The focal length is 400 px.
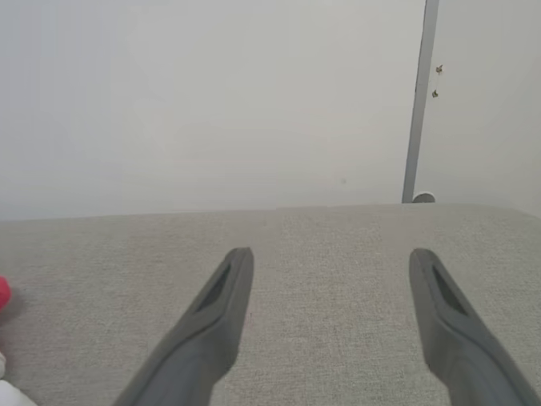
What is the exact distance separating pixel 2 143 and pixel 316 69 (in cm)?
44.4

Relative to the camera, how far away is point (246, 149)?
1.952 ft

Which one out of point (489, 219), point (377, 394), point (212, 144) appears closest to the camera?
point (377, 394)

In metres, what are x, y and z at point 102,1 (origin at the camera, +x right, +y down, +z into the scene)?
(-0.201, -0.243, 0.498)

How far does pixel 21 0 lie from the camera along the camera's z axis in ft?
1.634

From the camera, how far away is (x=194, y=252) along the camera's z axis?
381mm

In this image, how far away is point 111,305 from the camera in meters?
0.322

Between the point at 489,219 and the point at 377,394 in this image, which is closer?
the point at 377,394

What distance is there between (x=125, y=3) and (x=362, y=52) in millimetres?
303

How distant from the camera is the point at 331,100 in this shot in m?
0.555

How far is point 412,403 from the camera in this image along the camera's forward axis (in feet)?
0.768

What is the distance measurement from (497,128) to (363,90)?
263mm

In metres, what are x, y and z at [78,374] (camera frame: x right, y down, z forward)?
(-0.120, 0.108, 0.271)

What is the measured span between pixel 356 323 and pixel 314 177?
13.87 inches

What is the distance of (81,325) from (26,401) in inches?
2.65

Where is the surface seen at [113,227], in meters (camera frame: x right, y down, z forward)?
(-0.161, 0.025, 0.440)

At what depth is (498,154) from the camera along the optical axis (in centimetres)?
64.5

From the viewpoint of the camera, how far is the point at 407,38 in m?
0.509

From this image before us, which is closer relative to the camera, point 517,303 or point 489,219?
point 517,303

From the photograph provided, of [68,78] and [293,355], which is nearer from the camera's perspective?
[293,355]

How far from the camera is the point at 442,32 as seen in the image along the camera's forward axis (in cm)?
54.4

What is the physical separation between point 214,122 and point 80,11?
205 millimetres

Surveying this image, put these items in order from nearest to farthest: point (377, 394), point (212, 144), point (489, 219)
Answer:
point (377, 394) → point (489, 219) → point (212, 144)
